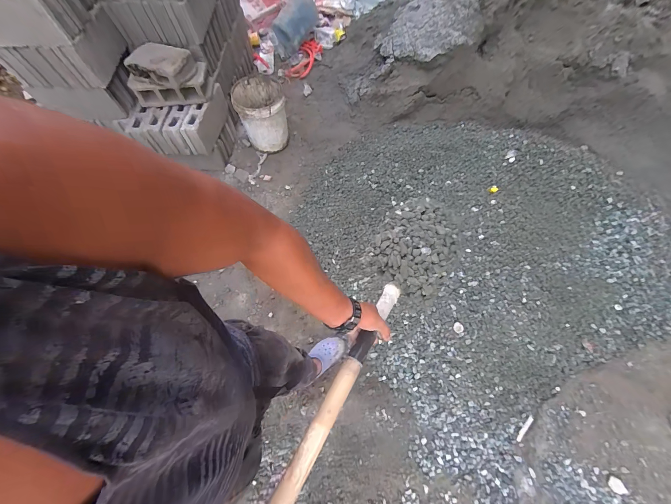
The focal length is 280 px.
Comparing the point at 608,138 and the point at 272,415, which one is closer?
the point at 272,415

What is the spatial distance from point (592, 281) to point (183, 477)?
1635 mm

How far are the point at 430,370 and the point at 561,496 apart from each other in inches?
23.07

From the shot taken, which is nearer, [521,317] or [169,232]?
[169,232]

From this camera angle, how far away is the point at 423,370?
1272 mm

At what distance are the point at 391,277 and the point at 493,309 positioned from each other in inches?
31.77

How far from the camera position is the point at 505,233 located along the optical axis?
1400 millimetres

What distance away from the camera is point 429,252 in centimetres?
68.0

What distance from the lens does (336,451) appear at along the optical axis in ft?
3.947

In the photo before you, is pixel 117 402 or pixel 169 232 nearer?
pixel 117 402

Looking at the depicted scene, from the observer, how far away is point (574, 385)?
116.5 centimetres

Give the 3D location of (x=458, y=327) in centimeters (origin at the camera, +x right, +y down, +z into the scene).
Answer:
(52.6, 32.2, 120.4)

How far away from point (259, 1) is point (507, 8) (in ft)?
5.551

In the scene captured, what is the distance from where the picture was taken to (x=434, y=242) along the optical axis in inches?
27.07

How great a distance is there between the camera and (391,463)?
3.926 ft

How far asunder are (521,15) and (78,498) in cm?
243.1

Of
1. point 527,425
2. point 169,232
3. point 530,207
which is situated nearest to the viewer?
point 169,232

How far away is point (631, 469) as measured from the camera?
102.8cm

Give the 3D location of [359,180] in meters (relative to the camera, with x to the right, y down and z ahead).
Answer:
(0.127, -0.387, 1.521)

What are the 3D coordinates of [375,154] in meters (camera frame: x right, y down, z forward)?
(0.231, -0.562, 1.628)

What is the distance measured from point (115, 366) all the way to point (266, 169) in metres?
1.764

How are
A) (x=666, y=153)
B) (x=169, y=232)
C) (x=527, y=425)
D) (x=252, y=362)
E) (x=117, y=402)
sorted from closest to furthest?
(x=117, y=402)
(x=169, y=232)
(x=252, y=362)
(x=527, y=425)
(x=666, y=153)

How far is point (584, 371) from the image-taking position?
1.186m
